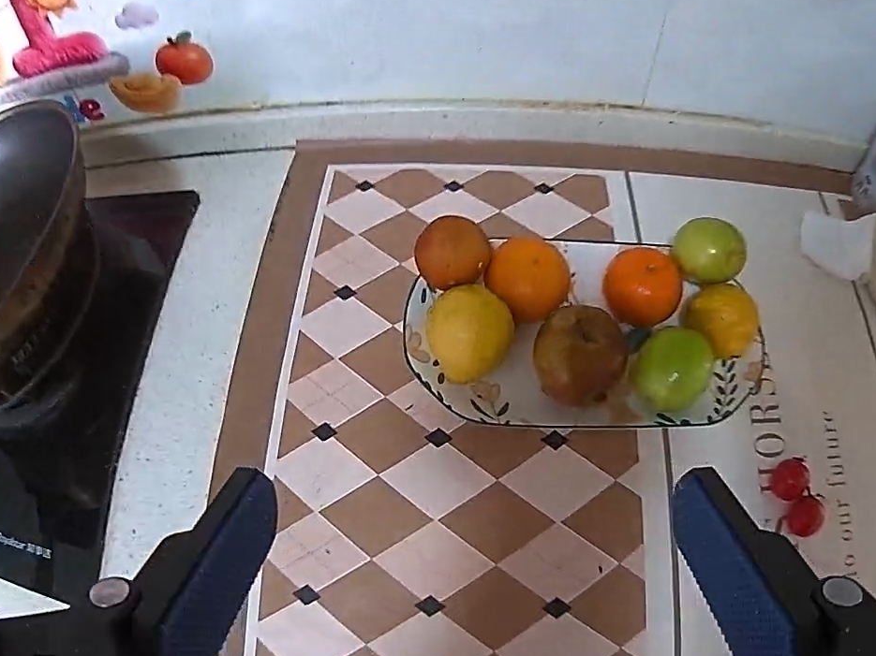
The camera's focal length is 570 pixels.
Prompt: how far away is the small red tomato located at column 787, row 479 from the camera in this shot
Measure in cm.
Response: about 36.0cm

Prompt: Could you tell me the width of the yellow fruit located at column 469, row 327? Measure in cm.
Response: about 5.9cm

